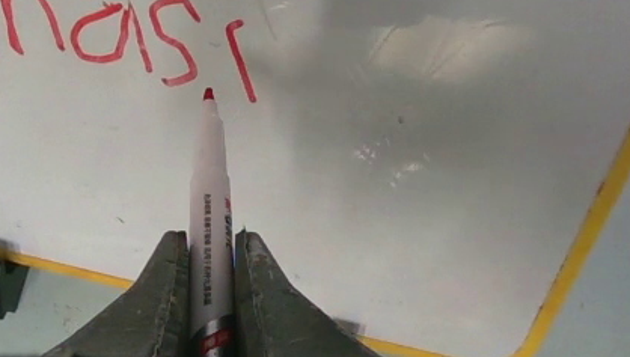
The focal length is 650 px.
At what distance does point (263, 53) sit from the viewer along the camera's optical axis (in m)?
0.204

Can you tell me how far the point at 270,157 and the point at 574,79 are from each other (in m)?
0.095

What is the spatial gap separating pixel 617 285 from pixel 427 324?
96 millimetres

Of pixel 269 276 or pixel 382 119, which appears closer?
pixel 269 276

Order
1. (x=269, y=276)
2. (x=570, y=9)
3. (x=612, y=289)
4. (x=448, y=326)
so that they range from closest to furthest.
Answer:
(x=269, y=276) → (x=570, y=9) → (x=448, y=326) → (x=612, y=289)

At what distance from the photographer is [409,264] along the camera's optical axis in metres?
0.241

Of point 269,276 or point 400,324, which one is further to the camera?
point 400,324

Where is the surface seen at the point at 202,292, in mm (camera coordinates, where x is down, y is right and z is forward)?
(21, -20, 115)

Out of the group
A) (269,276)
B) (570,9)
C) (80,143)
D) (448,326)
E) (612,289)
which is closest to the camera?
(269,276)

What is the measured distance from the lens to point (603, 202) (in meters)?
0.216

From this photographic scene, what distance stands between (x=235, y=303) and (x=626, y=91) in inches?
5.43

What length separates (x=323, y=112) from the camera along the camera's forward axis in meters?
0.212

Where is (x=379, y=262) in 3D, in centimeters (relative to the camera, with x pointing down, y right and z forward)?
(3.1, 2.2, 24.2)

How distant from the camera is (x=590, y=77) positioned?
195mm

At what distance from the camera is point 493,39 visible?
0.193 metres

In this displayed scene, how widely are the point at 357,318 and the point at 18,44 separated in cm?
16.3

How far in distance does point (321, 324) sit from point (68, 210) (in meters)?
0.188

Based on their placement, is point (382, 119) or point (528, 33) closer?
point (528, 33)

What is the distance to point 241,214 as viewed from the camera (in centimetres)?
23.9

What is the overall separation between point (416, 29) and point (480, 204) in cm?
6.4

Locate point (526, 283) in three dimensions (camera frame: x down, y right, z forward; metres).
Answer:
(0.036, 0.072, 0.237)

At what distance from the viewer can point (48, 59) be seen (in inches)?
8.43

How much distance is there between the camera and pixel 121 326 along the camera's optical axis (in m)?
0.088
